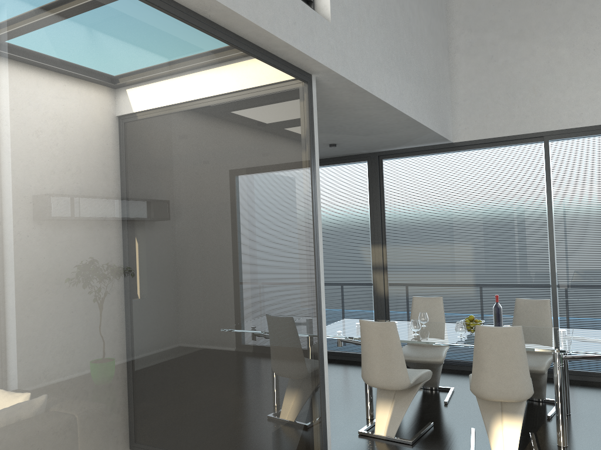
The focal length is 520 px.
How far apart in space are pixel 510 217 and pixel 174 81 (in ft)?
15.5

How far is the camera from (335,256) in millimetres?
6956

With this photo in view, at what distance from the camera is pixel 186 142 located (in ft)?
7.47

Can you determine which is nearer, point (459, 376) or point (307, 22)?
point (307, 22)

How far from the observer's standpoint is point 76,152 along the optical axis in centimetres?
178

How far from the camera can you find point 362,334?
4240mm

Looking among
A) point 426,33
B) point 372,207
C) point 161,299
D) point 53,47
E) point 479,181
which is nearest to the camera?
point 53,47

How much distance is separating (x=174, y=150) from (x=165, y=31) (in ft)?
1.65

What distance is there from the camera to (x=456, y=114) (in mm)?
6173

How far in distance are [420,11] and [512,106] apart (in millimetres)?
1596

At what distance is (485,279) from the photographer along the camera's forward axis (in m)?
6.02

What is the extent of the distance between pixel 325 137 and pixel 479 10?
2455mm

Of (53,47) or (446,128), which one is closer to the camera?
(53,47)

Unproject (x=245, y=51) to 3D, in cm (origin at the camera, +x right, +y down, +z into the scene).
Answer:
(-29, -90, 271)

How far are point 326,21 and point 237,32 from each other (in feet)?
2.72

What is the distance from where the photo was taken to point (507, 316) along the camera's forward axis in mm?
5927

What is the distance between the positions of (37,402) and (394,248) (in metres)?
5.33

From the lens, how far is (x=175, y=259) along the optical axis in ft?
7.16

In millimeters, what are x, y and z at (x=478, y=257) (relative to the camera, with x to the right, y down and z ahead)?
(2081, 381, 6081)

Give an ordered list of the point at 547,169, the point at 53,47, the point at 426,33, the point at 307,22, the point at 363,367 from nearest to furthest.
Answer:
the point at 53,47 < the point at 307,22 < the point at 363,367 < the point at 426,33 < the point at 547,169

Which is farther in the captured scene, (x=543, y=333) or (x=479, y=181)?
(x=479, y=181)

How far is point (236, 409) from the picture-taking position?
2.50 meters

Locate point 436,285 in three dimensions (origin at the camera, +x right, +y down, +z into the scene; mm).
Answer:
(1650, 727, 6294)
